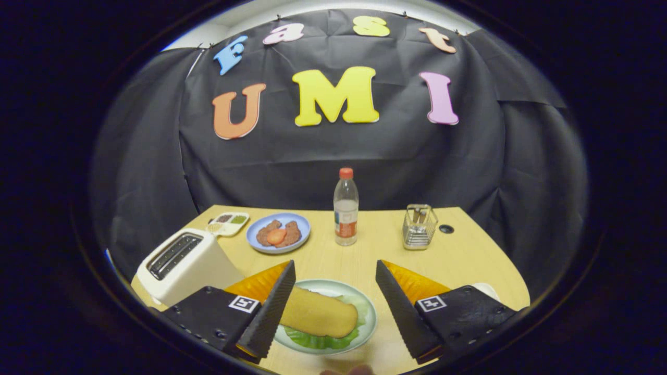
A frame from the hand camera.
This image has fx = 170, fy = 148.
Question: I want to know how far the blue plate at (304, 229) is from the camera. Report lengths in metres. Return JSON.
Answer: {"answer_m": 0.51}

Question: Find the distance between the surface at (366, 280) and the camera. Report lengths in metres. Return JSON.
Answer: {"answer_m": 0.32}

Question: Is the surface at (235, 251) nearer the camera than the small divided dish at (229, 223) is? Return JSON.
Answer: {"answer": true}

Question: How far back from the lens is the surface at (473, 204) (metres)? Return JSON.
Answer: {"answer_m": 0.71}

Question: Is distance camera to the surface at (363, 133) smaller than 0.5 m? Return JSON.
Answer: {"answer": false}

